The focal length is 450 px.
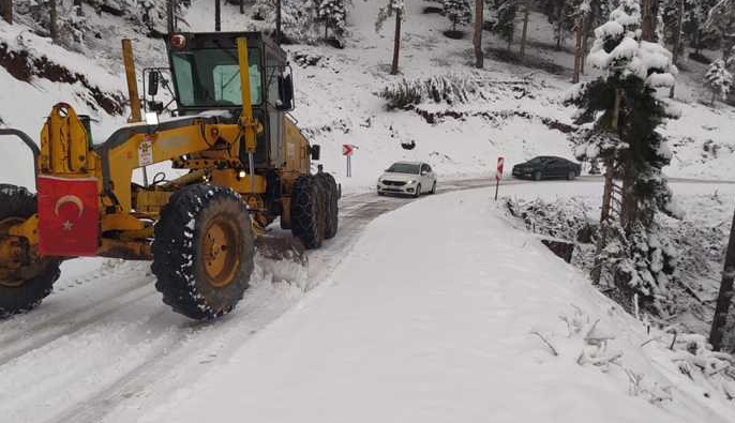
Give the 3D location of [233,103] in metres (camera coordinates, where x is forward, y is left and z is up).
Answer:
(6.81, 2.06, 1.66)

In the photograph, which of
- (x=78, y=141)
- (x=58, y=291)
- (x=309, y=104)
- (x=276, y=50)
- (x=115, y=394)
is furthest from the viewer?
(x=309, y=104)

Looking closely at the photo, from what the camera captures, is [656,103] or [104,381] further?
[656,103]

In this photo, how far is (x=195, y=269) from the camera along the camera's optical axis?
406 centimetres

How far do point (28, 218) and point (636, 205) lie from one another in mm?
13523

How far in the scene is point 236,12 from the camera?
45819 millimetres

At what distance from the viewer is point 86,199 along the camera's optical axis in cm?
390

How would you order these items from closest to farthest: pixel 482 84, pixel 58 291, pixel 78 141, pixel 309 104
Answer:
pixel 78 141 → pixel 58 291 → pixel 309 104 → pixel 482 84

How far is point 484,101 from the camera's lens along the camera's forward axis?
119ft

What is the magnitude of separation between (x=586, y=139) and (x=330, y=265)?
8755mm

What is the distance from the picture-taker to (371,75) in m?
38.3

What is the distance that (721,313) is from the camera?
1259cm

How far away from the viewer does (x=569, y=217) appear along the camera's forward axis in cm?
1780

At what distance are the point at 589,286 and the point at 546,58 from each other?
4824 centimetres

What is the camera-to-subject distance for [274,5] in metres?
40.8

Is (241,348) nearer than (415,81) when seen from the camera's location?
Yes

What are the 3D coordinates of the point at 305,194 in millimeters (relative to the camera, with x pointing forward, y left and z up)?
(7882, 1096, 306)

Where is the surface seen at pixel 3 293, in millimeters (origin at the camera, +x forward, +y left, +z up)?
(4198, 3442, -779)

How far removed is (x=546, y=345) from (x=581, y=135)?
10883 millimetres

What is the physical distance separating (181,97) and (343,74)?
1277 inches

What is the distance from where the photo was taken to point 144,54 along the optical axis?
84.6 feet

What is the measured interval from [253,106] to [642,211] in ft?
36.4

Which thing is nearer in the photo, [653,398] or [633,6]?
[653,398]
